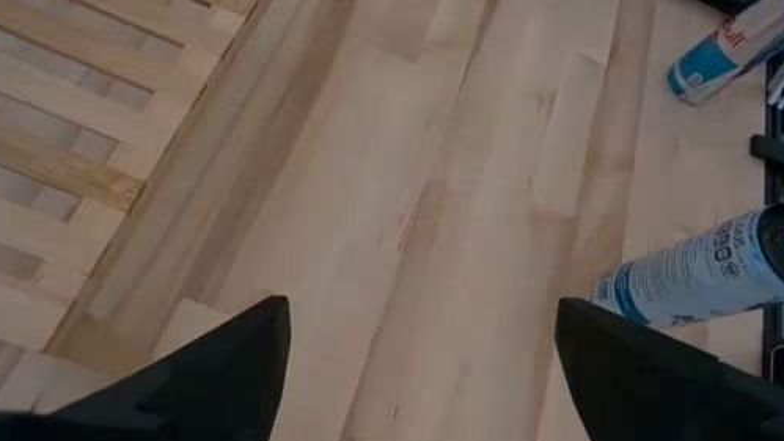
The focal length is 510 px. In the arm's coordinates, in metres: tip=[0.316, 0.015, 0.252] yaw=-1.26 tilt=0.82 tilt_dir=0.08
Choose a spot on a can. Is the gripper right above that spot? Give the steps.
Can: pixel (762, 261)
Spot straight below the gripper: (310, 427)
Offset right in the picture ≈ 0.232 m
Offset up in the picture ≈ 0.079 m
Picture right, in the arm's axes = (cos(yaw), sin(yaw)) = (cos(-1.26), sin(-1.26)) = (0.306, -0.952)
Picture up, in the arm's axes = (-sin(yaw), cos(yaw)) = (0.952, 0.306)
Move = offset right × picture right + offset up × picture up = 0.232 × (0.306, -0.952) + 0.079 × (0.952, 0.306) = (0.146, -0.197) m
Target = tip + move = (0.316, 0.015) + (0.146, -0.197) = (0.462, -0.182) m
Distance to move = √(0.146² + (-0.197)²) = 0.245 m
Lined up (within 0.02 m)? 0.245 ≥ 0.02, so no
